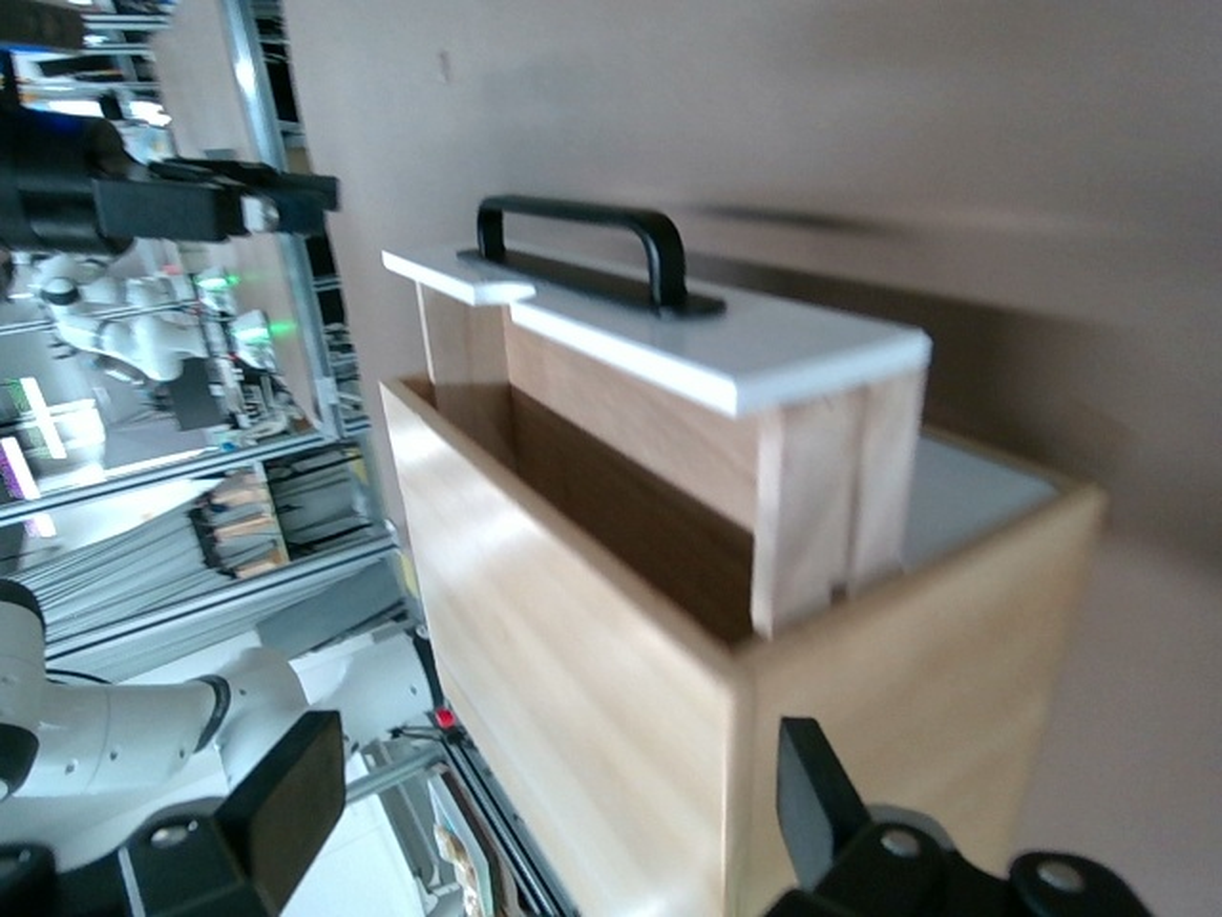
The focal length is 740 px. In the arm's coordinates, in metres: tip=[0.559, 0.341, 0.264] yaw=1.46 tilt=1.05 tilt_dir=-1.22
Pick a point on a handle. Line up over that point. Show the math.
Handle: at (655, 230)
Spot straight below the gripper: (1140, 428)
Error right in the picture ~ -0.116 m
Error up in the picture ~ 0.075 m
Picture right, in the arm's axes = (cos(yaw), sin(yaw)) = (cos(1.46), sin(1.46)) = (0.111, 0.994)
Picture up, in the arm's axes = (-sin(yaw), cos(yaw)) = (-0.994, 0.111)
Move = error right * picture right + error up * picture up = -0.116 * (0.111, 0.994) + 0.075 * (-0.994, 0.111) = (-0.087, -0.107) m
Target = tip + move = (0.559, 0.341) + (-0.087, -0.107) = (0.472, 0.234) m
Distance to move = sqrt((-0.087)**2 + (-0.107)**2) = 0.138 m
Lined up before moving (within 0.02 m)? 0.138 >= 0.02, so no
